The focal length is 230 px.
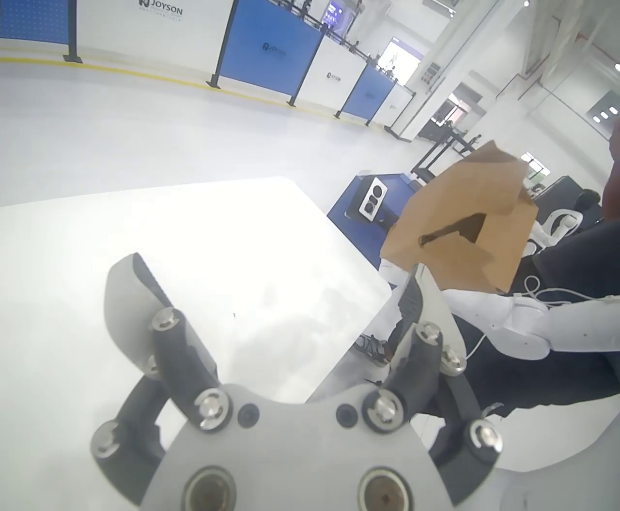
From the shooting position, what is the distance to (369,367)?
1.421m

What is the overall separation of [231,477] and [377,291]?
2.444 ft

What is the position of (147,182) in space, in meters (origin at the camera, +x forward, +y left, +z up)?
(1.454, 0.985, 0.473)

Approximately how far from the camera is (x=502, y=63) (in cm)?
493.4

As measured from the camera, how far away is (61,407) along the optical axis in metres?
0.266

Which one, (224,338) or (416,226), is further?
(224,338)

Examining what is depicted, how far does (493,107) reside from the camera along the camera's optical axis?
5.346 m

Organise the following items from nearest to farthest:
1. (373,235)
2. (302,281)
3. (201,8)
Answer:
(302,281) → (373,235) → (201,8)

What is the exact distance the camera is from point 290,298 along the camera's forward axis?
0.558m

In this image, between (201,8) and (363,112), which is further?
(363,112)

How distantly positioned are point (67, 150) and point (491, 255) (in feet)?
6.690

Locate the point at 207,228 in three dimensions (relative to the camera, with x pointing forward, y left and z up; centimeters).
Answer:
(56.9, 23.0, 6.7)

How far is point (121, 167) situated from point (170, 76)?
187.6 centimetres

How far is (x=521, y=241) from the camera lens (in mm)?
171

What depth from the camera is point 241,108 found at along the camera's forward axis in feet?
9.448

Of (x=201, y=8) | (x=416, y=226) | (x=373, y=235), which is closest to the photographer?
(x=416, y=226)

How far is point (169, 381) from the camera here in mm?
65

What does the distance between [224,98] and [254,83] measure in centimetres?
63.2

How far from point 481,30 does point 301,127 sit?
4202 mm

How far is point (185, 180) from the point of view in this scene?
1628mm

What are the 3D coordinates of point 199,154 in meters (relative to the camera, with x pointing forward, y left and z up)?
(1.898, 0.839, 0.842)

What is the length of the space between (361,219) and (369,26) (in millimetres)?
5899

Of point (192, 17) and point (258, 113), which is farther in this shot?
point (258, 113)
